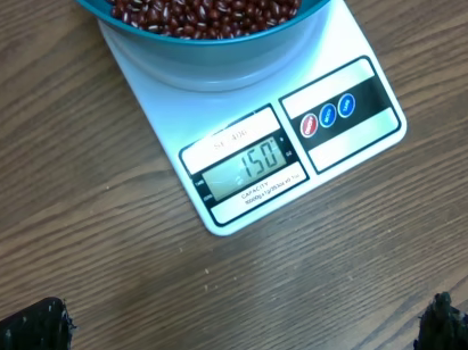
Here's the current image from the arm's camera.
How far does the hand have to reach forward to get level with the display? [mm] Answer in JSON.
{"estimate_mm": 151}
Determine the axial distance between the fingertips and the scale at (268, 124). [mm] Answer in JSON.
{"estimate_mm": 161}
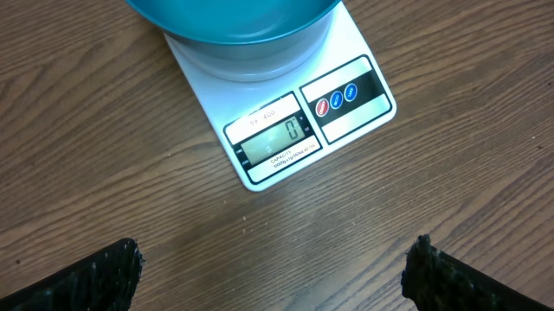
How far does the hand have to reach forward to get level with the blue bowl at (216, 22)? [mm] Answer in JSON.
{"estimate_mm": 167}
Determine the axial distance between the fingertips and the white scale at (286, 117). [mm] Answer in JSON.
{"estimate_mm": 156}
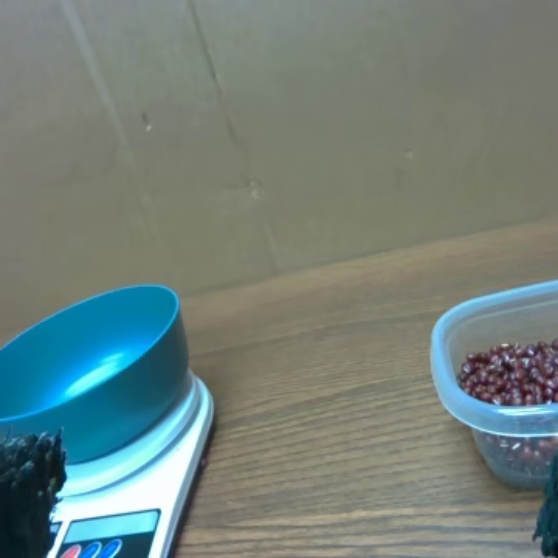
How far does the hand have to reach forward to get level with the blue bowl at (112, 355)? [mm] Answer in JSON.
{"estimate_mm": 312}
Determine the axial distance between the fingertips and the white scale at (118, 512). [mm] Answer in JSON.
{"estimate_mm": 161}
